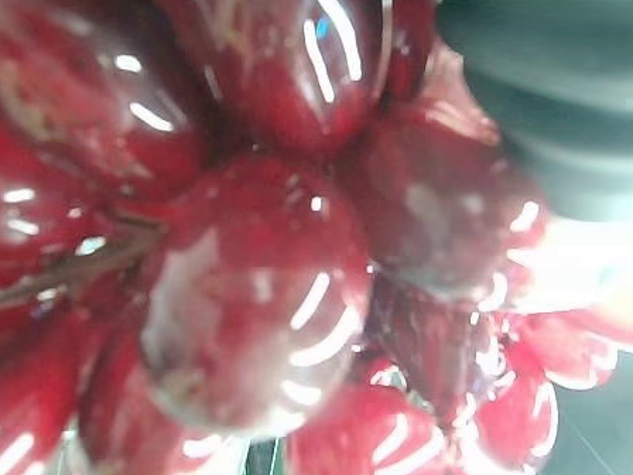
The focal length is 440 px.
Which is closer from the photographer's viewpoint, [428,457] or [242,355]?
[242,355]

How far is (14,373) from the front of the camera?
58 millimetres

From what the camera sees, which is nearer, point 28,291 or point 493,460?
point 28,291

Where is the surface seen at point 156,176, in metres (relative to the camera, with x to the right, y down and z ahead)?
(-0.022, -0.008, 0.060)

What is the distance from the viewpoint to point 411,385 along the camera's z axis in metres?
0.083

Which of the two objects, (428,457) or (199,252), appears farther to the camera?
(428,457)

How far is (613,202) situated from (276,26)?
0.166 feet

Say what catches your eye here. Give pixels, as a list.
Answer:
- grapes [223, 239]

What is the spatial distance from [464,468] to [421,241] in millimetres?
51

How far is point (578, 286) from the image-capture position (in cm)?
7.1

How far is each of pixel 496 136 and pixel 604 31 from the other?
0.065 feet

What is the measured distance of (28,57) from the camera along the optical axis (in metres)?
0.050

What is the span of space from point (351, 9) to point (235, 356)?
45mm

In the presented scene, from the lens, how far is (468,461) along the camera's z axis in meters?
0.087

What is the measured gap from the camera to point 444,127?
2.61 inches

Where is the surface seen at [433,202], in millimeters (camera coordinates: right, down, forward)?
(16, -5, 62)

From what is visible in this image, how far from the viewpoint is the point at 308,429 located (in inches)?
3.20

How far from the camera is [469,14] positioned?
5.6cm
